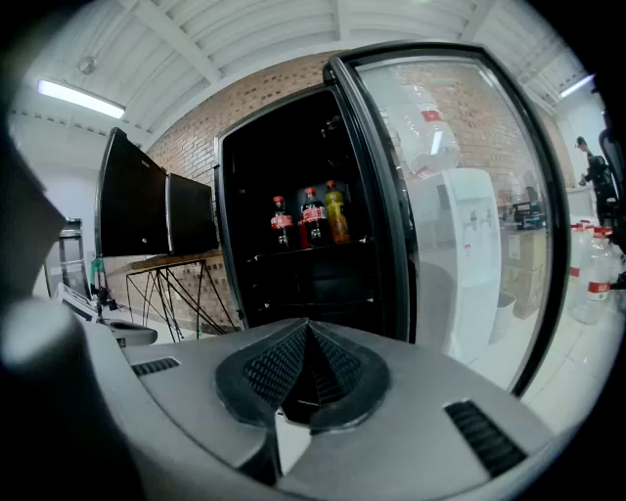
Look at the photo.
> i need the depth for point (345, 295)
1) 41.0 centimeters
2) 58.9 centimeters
2
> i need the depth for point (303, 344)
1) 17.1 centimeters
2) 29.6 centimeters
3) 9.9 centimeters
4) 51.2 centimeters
3
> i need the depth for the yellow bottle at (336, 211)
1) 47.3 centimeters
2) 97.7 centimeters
1
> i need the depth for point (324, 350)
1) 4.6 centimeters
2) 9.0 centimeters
2
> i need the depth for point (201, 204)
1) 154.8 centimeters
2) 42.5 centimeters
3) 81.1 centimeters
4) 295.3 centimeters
3
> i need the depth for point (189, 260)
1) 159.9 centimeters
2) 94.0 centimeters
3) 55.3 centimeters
3
